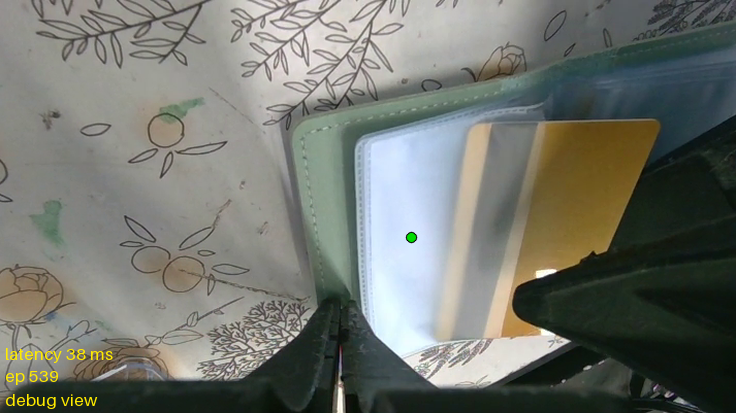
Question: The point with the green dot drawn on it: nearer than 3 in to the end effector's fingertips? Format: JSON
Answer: {"value": true}

